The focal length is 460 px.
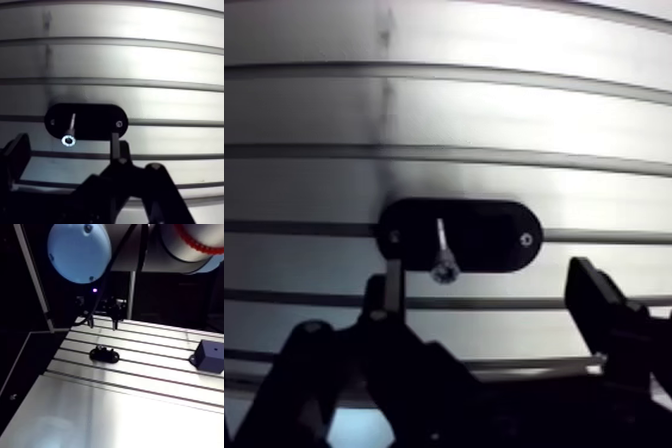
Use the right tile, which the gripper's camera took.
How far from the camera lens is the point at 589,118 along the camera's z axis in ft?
0.91

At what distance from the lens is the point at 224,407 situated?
0.30m

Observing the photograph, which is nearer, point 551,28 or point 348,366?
point 348,366

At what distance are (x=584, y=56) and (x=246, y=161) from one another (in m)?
0.22

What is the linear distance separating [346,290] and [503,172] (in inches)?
5.02

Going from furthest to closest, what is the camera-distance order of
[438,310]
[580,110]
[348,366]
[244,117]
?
[438,310] → [580,110] → [244,117] → [348,366]

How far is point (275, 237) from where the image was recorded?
0.28 m

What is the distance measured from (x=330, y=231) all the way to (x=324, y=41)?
0.12 meters

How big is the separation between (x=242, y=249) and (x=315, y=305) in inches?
2.45

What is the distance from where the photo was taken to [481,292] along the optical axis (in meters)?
0.30

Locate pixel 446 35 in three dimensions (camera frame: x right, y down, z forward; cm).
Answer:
(0.0, -11.2, 25.6)

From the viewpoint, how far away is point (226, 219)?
10.93 inches

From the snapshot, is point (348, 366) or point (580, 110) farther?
point (580, 110)

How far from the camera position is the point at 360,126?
266 mm

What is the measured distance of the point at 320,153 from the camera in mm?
273

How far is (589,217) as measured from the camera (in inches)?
11.72

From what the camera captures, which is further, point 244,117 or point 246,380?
point 246,380

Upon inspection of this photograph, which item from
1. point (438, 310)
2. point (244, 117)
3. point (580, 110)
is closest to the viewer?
point (244, 117)

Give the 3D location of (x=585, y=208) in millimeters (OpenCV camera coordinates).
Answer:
(92, -10, 296)

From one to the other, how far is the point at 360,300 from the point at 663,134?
23.7 cm

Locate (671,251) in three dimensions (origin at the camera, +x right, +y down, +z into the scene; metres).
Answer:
(0.168, 0.020, 0.313)

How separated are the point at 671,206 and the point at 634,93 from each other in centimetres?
8.5

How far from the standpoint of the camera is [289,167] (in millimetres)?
268
